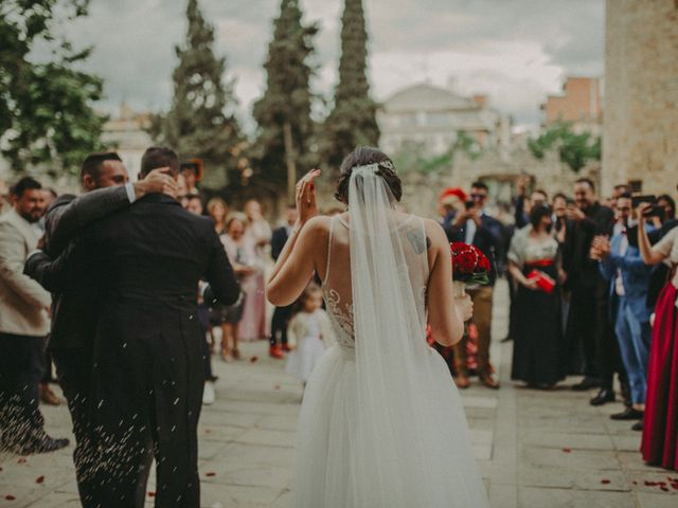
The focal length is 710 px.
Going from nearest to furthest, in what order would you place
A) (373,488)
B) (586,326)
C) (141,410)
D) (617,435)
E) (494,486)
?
(373,488)
(141,410)
(494,486)
(617,435)
(586,326)

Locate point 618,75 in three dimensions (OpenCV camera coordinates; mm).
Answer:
(6904, -4415, 17562)

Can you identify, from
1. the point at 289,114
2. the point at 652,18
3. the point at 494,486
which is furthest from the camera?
the point at 289,114

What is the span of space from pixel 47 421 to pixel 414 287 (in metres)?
4.44

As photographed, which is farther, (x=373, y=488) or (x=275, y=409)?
(x=275, y=409)

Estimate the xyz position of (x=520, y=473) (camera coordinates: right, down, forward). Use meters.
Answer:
(1.23, 1.49, 4.80)

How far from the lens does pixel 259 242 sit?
1050cm

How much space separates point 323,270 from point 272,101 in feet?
120

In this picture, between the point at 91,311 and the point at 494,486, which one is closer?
the point at 91,311

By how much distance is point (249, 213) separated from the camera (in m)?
10.7

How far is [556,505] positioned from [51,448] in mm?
3508

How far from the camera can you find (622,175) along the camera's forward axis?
17.1 m

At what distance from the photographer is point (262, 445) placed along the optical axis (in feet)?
17.9

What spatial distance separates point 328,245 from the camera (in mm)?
2797

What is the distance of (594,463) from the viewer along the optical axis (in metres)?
5.04

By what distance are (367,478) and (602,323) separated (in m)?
4.99

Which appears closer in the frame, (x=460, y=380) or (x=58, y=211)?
(x=58, y=211)

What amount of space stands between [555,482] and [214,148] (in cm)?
3550

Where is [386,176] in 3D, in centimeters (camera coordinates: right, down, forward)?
(19, -31, 283)

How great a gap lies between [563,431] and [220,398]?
324cm

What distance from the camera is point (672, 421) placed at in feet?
15.5

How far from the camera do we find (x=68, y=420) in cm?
612

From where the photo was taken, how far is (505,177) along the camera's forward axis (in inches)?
1706
